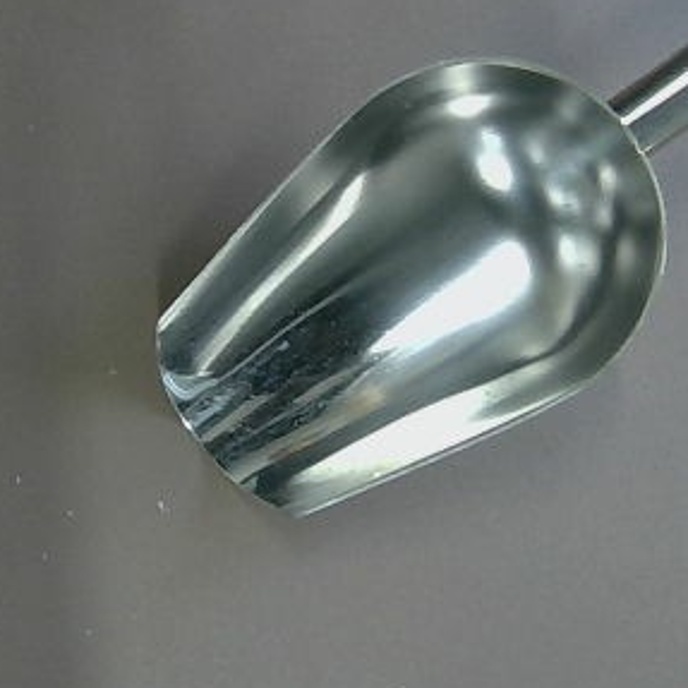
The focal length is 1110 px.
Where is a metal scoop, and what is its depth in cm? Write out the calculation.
Pixel: (418, 274)
Edge pixels: (467, 63), (658, 278)
Span in pixels = sqrt((658 - 467)^2 + (278 - 63)^2) = 288 px
Physical span ≈ 7.7 cm
Depth = focal length * physical span / span in pixels = 1110 * 7.7 / 288 = 29.7 cm
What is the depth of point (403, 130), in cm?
30.3
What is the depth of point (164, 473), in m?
0.335
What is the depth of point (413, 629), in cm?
33.7
